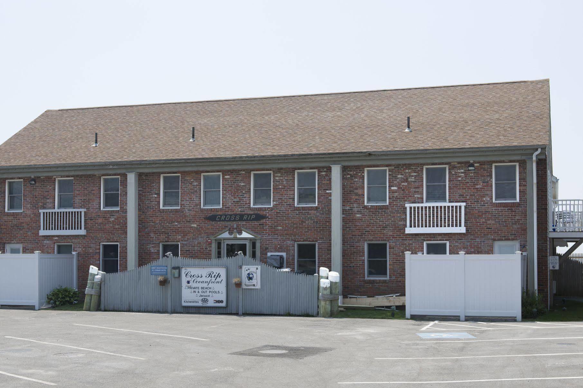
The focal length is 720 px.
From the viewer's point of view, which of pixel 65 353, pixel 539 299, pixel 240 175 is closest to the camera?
pixel 65 353

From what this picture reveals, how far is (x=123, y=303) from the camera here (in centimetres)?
2373

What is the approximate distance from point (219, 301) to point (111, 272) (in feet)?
22.4

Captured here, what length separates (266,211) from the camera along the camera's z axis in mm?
26093

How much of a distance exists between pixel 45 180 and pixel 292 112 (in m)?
10.2

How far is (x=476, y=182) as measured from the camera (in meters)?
24.2

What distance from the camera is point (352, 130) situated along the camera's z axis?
26578 mm

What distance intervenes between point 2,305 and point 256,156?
1039 centimetres

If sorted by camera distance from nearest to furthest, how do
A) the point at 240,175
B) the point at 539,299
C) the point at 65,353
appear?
the point at 65,353, the point at 539,299, the point at 240,175

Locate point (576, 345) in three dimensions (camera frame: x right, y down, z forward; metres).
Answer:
(5.74, 3.05, 14.55)

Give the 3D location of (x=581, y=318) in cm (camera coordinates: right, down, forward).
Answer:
(861, 369, 2149)

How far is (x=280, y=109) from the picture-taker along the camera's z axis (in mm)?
29986

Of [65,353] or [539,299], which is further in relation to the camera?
[539,299]

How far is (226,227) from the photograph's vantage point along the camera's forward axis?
1040 inches

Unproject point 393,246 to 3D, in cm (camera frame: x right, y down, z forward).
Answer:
(352, 180, 2487)

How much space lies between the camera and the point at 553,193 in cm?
3325

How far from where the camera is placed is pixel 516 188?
78.5 ft

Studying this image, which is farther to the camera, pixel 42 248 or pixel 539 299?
pixel 42 248

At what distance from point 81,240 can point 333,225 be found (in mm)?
10060

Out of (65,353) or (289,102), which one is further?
(289,102)

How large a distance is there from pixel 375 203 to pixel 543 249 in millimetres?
5752

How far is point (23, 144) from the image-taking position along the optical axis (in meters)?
30.2

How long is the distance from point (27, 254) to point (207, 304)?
282 inches
